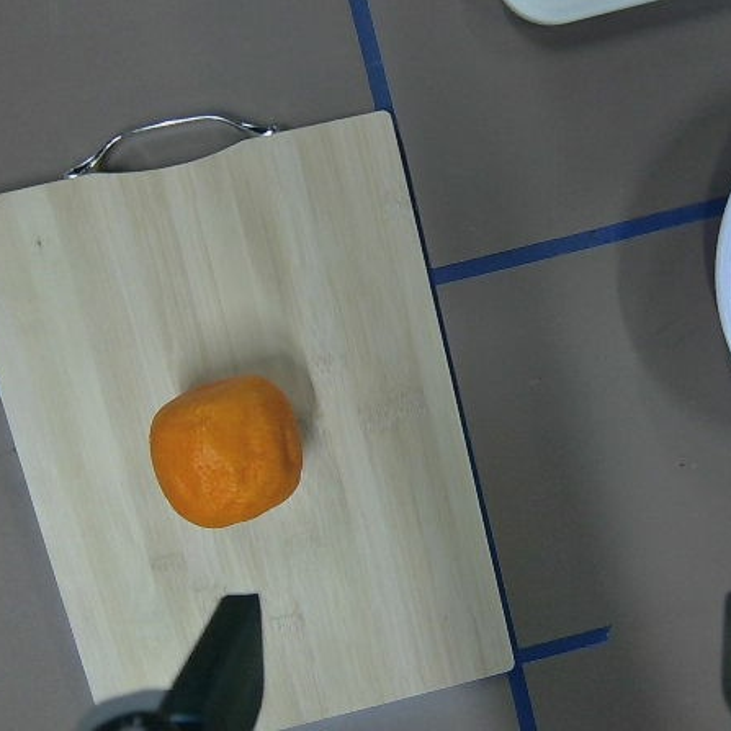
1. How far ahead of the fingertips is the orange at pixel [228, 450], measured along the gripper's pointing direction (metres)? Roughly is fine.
0.20 metres
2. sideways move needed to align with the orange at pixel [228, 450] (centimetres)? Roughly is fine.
left 11 centimetres
